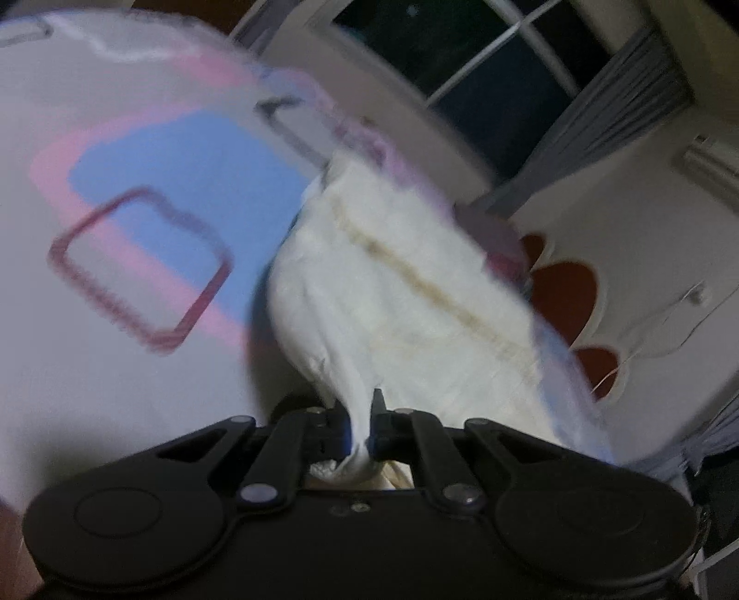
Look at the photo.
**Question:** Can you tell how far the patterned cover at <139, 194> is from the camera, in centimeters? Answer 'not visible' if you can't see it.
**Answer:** 19.2 cm.

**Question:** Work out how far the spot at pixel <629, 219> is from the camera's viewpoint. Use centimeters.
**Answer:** 157.7 cm.

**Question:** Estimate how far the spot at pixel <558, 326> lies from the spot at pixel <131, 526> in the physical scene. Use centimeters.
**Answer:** 193.4 cm.

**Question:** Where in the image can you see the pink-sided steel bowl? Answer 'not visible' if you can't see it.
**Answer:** not visible

